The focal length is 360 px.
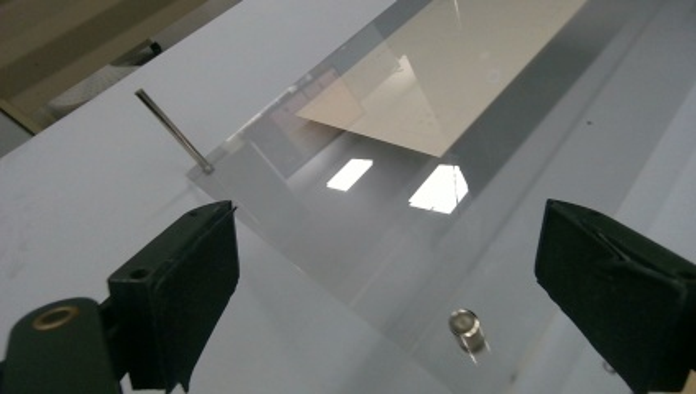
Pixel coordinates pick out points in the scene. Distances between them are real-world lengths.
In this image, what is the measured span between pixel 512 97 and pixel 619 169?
78mm

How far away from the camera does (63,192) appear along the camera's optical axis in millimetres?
293

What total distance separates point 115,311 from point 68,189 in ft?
0.997

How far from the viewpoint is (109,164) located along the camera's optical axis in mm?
301

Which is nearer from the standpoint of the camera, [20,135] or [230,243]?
[230,243]

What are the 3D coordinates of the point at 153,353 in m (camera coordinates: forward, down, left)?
(0.062, 0.027, 0.034)

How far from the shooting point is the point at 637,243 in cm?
6.9

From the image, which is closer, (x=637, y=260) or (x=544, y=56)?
(x=637, y=260)

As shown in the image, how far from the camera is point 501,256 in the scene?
170mm

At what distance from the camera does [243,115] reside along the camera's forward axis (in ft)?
0.967

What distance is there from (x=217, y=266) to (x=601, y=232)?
0.274 feet

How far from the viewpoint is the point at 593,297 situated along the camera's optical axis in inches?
2.93

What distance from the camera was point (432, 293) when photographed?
16.8cm

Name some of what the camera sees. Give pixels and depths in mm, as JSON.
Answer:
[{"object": "small metal stud", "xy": [467, 324], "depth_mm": 96}]

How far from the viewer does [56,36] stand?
109.9 cm

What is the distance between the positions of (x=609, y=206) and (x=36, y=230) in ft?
1.246

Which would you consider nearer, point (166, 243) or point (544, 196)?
point (166, 243)

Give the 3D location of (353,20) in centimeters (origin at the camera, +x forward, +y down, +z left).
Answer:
(34.6, -17.2, -0.5)
